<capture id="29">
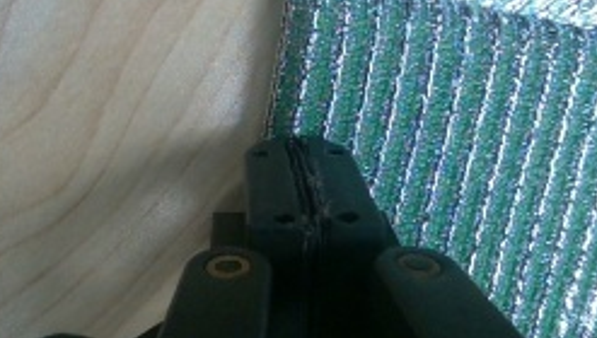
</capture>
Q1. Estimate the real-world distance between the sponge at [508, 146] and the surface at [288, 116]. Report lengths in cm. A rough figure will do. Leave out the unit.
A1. 5

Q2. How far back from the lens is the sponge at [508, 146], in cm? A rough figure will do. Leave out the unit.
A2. 12

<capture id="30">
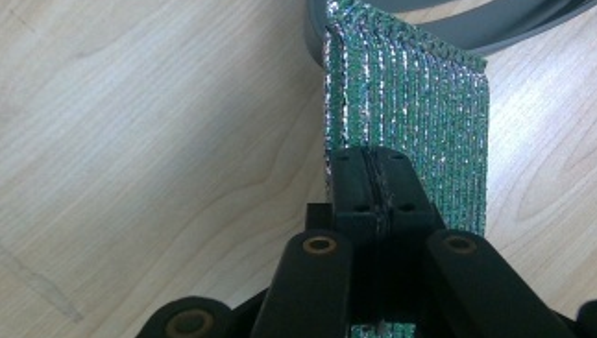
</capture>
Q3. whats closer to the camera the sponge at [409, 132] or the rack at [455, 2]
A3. sponge

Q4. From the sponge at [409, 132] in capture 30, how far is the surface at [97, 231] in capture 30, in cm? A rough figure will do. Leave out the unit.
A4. 17

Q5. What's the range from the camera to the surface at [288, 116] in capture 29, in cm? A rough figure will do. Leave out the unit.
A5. 10

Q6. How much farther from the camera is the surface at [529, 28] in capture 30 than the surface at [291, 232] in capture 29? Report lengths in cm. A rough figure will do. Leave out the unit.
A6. 13

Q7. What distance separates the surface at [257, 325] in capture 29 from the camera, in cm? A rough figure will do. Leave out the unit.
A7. 6

